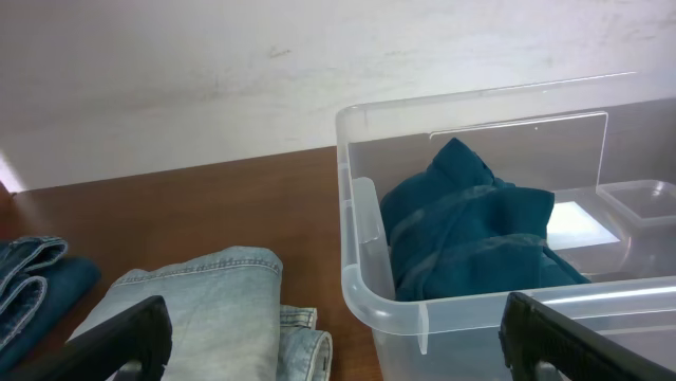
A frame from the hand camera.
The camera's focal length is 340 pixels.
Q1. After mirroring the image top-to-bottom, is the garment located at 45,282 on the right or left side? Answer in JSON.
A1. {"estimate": "left"}

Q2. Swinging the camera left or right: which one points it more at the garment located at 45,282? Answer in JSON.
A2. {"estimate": "left"}

